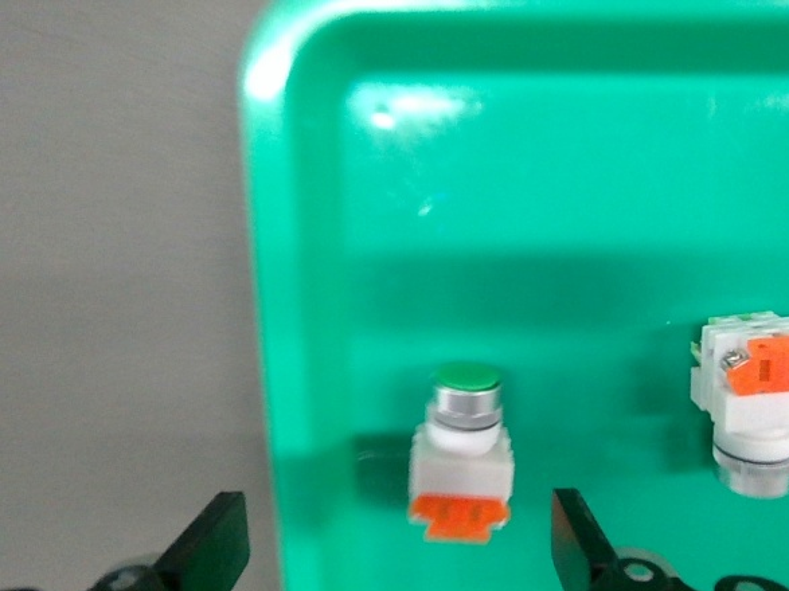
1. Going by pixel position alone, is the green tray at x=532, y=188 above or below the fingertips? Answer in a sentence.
The green tray at x=532, y=188 appears above the fingertips in the picture.
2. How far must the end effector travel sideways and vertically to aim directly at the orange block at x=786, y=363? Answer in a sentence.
You'd go 128 millimeters right and 50 millimeters up.
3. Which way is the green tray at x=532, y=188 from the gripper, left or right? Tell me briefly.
Should be right.
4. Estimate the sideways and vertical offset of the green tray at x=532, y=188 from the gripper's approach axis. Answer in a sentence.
Move 45 millimeters right and 110 millimeters up.
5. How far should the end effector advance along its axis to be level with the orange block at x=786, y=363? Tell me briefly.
12 millimeters ahead.
